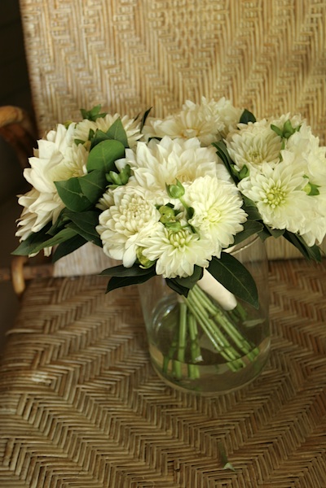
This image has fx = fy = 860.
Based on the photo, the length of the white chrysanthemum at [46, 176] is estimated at 0.134 m.
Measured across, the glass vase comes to 0.176 m.
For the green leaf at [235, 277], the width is 0.030 m.
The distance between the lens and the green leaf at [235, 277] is 0.905 m.
